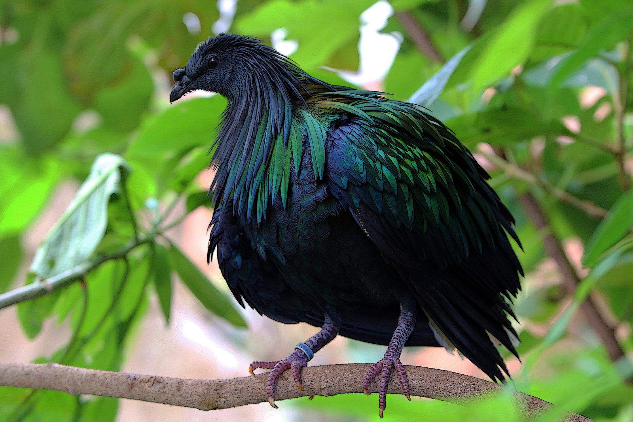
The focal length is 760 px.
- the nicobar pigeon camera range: 19 in.
